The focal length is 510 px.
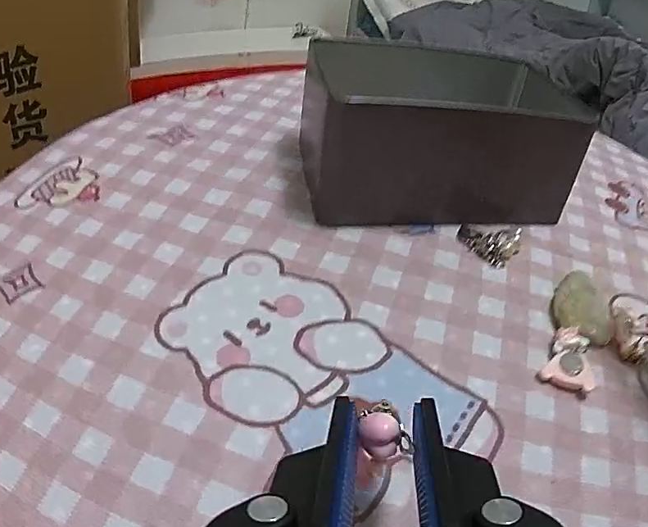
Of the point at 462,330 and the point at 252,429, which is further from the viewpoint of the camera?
the point at 462,330

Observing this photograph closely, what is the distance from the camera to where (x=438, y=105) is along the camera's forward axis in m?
0.212

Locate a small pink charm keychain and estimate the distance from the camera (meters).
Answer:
(378, 435), 0.125 meters

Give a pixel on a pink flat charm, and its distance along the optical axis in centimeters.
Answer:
[571,365], 18.7 centimeters

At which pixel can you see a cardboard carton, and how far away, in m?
(22, 54), 0.814 m

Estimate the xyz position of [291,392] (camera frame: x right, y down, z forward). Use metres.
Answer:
(-0.012, 0.045, 0.174)

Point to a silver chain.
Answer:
[493, 243]

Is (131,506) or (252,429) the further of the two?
(252,429)

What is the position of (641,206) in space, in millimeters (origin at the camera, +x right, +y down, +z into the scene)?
(219, -42, 302)

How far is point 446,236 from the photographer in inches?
9.90

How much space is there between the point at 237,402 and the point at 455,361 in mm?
85

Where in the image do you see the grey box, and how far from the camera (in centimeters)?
[440,177], 23.8 centimeters

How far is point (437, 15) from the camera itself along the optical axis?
4.684 ft

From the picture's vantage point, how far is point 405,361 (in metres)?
0.189

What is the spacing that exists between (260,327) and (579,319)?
0.449ft

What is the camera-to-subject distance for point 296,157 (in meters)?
0.296

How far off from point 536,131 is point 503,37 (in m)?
1.358

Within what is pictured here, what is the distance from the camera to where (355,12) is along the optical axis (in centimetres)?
165.2

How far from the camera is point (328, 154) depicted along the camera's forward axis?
22.5 centimetres

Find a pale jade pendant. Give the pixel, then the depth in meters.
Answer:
(579, 300), 0.211 meters

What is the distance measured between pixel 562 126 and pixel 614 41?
108.4 centimetres

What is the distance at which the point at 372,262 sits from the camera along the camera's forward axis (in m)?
0.232

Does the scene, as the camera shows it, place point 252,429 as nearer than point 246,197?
Yes
